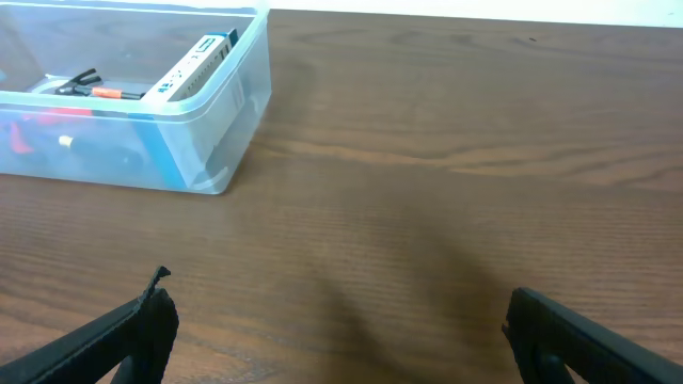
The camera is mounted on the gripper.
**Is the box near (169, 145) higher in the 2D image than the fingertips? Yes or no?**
Yes.

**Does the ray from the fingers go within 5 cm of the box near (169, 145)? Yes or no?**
No.

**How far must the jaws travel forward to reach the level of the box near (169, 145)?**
Approximately 16.6 cm.

